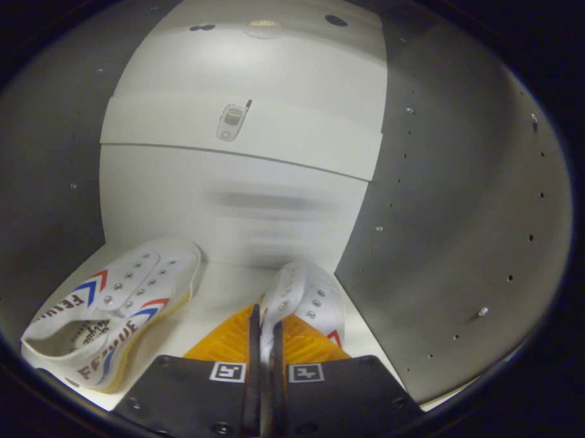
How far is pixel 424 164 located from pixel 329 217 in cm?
13.5

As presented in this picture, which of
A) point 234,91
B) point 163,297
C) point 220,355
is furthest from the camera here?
point 234,91

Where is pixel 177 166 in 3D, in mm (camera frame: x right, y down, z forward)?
(-123, -66, 195)

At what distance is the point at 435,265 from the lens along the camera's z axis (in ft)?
0.44

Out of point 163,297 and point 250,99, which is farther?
point 250,99

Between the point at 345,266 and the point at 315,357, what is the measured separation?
0.20 metres

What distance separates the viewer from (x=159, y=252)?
0.18m

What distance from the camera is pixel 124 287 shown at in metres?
0.12

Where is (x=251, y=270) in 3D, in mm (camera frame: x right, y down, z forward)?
(-51, 75, 257)

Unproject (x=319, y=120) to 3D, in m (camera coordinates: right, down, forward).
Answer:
(0.031, -0.124, 0.206)

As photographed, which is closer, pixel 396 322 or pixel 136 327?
pixel 136 327

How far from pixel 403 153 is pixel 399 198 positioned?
0.183ft

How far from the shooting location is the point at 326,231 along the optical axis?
0.26 m

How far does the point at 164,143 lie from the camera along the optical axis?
18.1 centimetres

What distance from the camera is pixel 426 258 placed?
0.14 m

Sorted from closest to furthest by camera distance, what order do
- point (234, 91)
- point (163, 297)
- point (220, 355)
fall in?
1. point (220, 355)
2. point (163, 297)
3. point (234, 91)

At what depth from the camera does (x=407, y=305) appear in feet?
0.48

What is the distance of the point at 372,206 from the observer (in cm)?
23.5

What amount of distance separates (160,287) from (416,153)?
10.39 inches

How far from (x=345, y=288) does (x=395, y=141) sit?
21.4 cm

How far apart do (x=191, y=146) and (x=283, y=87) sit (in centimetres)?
12.4

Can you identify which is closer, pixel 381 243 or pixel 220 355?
pixel 220 355

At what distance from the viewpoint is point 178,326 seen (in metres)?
0.14
